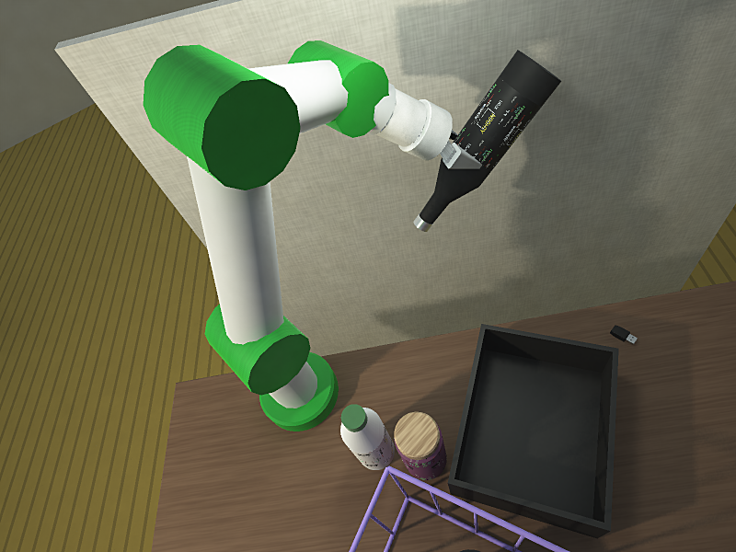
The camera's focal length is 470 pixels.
The bottle @ (366, 437) and the USB stick @ (623, 334): which is further from the camera?
Answer: USB stick
Seen from the camera, which is farther off, the bin @ (539, 430) or the spot at (216, 167)?
Answer: bin @ (539, 430)
Say whether the spot at (421, 140) is located less than 30 centimeters from the camera that shot this. Yes or no?
Answer: no
Estimate the distance between the camera and the spot at (330, 534). Report lengths in centimetres. Digits only.
Answer: 64.2
Estimate the distance between the camera and the spot at (205, 95). Report lengths in centimetres. Digits only.
Answer: 35.5
